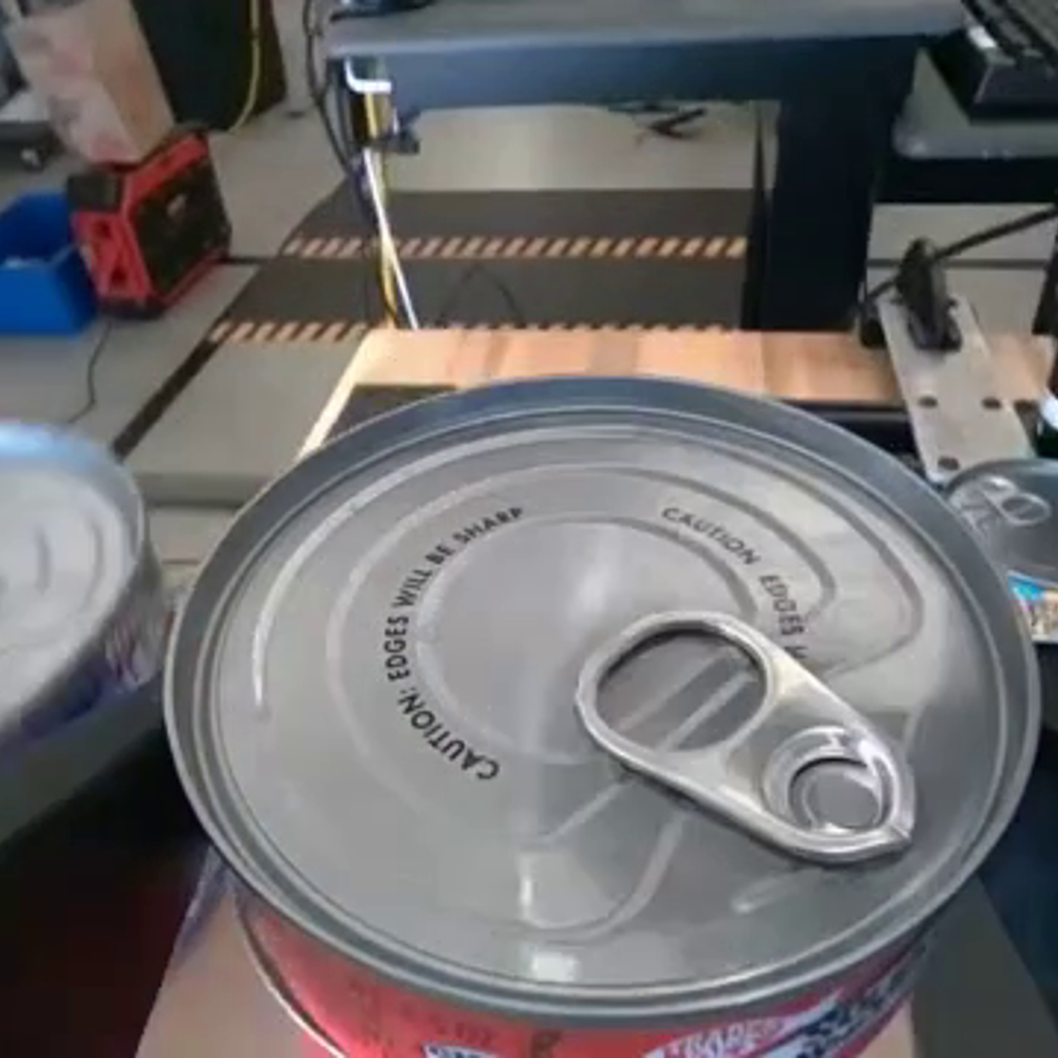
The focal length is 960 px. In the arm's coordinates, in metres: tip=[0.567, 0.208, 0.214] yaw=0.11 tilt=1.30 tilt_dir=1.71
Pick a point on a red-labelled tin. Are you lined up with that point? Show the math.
Red-labelled tin: at (598, 706)
Going straight down, the gripper lands at: (587, 703)
Offset right in the image ~ 0.000 m
Offset up in the image ~ -0.015 m
Image right, in the arm's axes = (cos(yaw), sin(yaw)) = (cos(0.11), sin(0.11)) = (0.994, 0.110)
Image up, in the arm's axes = (-sin(yaw), cos(yaw)) = (-0.110, 0.994)
Move = offset right * image right + offset up * image up = 0.000 * (0.994, 0.110) + (-0.015) * (-0.110, 0.994) = (0.002, -0.015) m
Goal = tip + move = (0.567, 0.208) + (0.002, -0.015) = (0.569, 0.193) m
Distance to move = sqrt(0.002**2 + (-0.015)**2) = 0.015 m
Lined up (within 0.02 m)? 0.015 < 0.02, so yes
